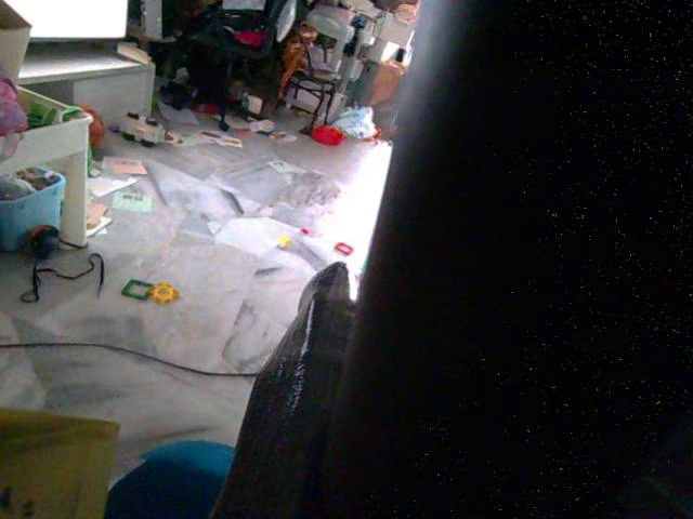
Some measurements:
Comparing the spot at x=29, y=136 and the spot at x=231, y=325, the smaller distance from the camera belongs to the spot at x=29, y=136.
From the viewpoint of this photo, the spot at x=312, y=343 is 67mm away.
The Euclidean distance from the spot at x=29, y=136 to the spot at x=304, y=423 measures 1177mm.
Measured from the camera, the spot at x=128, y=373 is 995mm away.
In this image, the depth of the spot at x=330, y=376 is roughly 63mm.
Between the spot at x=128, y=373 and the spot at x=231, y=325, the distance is 291mm.
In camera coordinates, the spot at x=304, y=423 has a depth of 60mm.
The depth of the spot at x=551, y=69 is 46mm.
